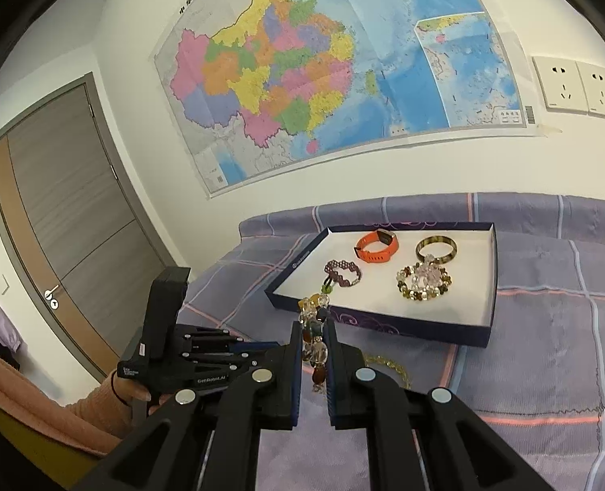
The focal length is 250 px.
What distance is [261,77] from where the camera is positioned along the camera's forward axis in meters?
0.451

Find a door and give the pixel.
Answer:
[56,239]

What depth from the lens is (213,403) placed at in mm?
60

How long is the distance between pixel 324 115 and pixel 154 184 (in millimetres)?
1100

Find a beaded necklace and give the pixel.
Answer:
(315, 339)

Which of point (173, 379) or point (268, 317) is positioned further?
point (268, 317)

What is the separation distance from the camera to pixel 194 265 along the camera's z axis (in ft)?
4.578

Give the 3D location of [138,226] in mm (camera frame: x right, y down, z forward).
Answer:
(-1004, -141, 1266)

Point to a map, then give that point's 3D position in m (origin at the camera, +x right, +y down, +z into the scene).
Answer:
(330,82), at (0.048, -0.304, 0.383)

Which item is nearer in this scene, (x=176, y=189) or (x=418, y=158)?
(x=418, y=158)

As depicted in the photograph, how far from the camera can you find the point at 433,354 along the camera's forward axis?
19.3cm

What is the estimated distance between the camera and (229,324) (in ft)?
1.215

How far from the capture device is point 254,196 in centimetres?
69.9

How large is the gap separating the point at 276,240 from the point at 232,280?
14.4 cm

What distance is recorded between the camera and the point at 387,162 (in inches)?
16.36

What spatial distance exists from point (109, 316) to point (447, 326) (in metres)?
1.609

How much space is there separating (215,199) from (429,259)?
0.758 m

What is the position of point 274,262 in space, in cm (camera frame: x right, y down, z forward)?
(-5.7, 3.4, 48.9)

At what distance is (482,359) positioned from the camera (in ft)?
0.527

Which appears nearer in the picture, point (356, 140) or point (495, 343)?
point (495, 343)
